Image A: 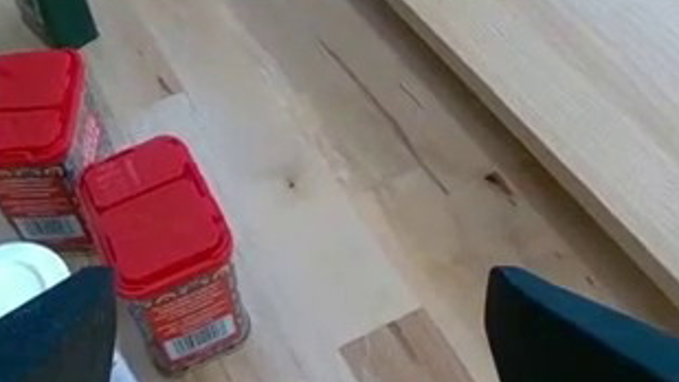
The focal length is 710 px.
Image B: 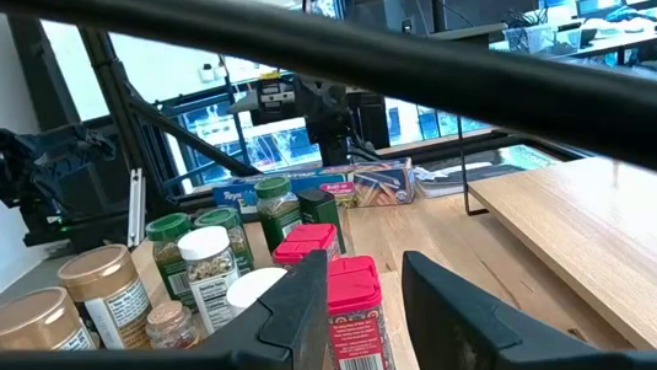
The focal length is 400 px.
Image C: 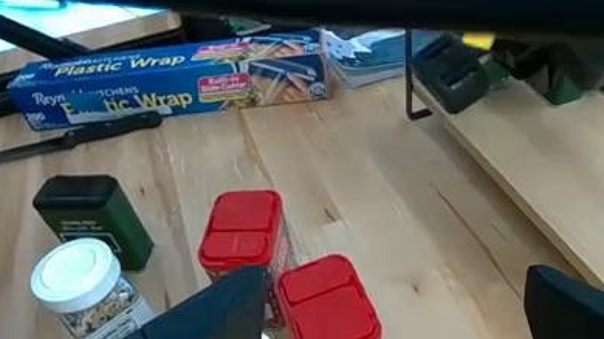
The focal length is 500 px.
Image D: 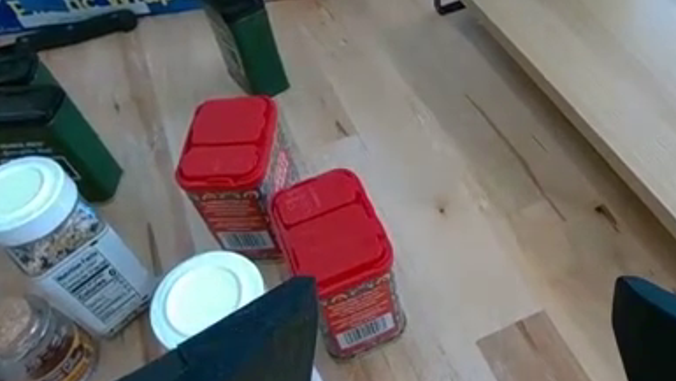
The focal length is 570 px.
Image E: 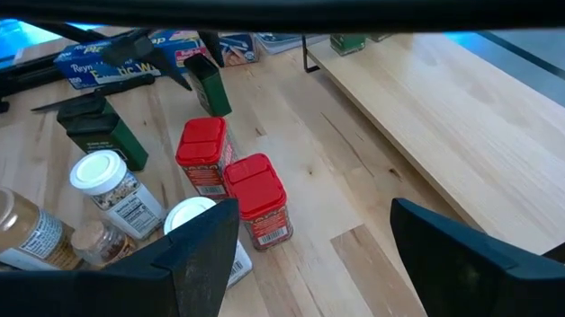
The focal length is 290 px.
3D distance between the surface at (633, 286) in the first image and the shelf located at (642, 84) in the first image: 9.4 centimetres
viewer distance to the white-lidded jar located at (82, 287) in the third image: 28.1 centimetres
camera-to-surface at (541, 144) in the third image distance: 40.1 centimetres
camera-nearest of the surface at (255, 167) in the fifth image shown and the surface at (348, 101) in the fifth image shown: the surface at (255, 167) in the fifth image shown
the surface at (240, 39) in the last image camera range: 49.9 centimetres
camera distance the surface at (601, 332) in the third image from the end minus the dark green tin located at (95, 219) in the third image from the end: -30.9 centimetres
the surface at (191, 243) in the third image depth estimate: 43.8 centimetres
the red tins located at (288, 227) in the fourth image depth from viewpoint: 27.5 centimetres
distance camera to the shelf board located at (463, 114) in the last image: 34.5 centimetres
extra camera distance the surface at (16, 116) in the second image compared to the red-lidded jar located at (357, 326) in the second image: 205.1 centimetres
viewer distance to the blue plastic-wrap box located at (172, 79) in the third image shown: 56.0 centimetres
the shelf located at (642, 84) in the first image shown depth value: 35.3 centimetres
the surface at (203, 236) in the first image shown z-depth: 25.5 centimetres
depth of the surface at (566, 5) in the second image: 297.2 centimetres
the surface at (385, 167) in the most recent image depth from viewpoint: 36.1 centimetres
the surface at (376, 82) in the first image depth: 41.3 centimetres
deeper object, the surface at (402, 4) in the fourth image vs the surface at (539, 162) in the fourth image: the surface at (402, 4) in the fourth image
